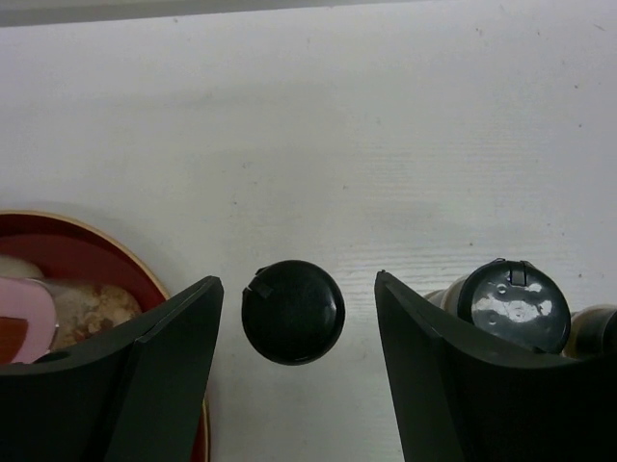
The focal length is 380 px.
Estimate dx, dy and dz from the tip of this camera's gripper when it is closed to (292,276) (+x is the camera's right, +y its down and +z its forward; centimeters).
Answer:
(-0.2, -0.3, 0.1)

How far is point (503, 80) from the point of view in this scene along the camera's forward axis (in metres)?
0.283

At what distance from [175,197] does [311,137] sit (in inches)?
4.32

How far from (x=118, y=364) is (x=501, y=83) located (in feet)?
1.019

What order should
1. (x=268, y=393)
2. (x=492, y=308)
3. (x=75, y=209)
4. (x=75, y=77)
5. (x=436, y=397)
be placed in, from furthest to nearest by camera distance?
(x=75, y=77) → (x=75, y=209) → (x=268, y=393) → (x=492, y=308) → (x=436, y=397)

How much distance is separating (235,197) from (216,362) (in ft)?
0.372

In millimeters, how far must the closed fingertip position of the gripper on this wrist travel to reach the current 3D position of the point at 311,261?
109

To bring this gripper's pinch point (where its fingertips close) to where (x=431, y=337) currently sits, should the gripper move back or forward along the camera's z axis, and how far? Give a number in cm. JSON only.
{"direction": "back", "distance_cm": 6.6}

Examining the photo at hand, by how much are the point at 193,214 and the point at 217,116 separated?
0.262ft

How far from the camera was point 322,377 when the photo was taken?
23.8 centimetres

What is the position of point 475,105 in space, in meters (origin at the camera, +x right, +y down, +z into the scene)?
(0.123, -0.096, 0.279)

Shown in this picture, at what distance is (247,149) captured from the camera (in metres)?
0.283

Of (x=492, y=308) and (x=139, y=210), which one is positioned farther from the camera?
(x=139, y=210)

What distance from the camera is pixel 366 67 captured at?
0.294 meters

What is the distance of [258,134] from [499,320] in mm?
211

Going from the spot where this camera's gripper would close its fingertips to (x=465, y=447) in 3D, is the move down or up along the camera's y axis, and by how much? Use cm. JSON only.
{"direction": "down", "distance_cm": 2.0}

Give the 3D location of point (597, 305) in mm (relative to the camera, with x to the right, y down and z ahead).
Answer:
(181, 45, 237)

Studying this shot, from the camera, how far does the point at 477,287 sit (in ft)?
0.477

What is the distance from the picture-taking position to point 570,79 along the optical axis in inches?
10.98

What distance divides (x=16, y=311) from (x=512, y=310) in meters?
0.201

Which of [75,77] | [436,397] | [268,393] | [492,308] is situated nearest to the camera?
[436,397]

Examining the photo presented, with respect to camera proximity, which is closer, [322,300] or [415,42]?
[322,300]

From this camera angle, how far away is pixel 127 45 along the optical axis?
318mm

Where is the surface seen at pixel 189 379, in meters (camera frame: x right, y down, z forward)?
(-0.035, 0.042, 0.110)

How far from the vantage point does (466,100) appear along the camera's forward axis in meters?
0.281

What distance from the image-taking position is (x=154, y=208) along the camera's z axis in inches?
10.89

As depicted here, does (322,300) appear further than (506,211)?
No
